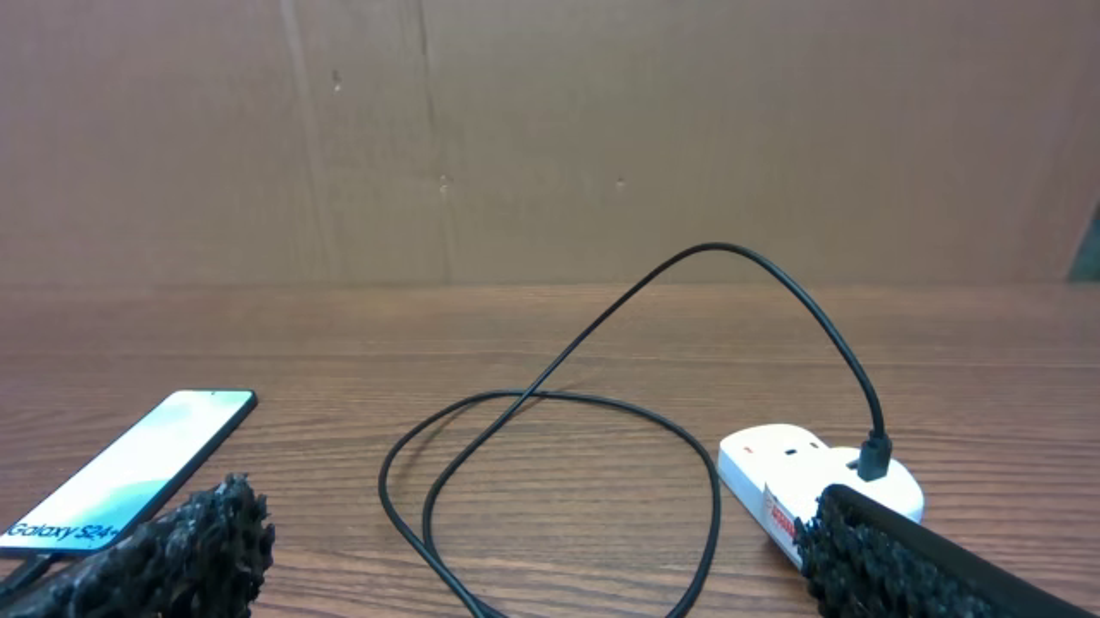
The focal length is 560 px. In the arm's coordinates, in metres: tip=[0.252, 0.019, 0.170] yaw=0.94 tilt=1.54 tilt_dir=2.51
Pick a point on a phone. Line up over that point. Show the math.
Phone: at (128, 481)
Where the gripper would land: below the picture
Error right in the picture: about -0.281 m
Error up in the picture: about 0.201 m
Picture right, in the arm's axes = (cos(yaw), sin(yaw)) = (cos(0.94), sin(0.94)) = (0.590, 0.808)
Picture up, in the arm's axes = (-sin(yaw), cos(yaw)) = (-0.808, 0.590)
Move = error right * picture right + error up * picture up = -0.281 * (0.590, 0.808) + 0.201 * (-0.808, 0.590) = (-0.328, -0.108) m
Goal = tip + move = (0.252, 0.019) + (-0.328, -0.108) = (-0.076, -0.089) m
Length of the move = sqrt((-0.328)^2 + (-0.108)^2) = 0.345 m
Lined up already (within 0.02 m)? 0.345 >= 0.02, so no
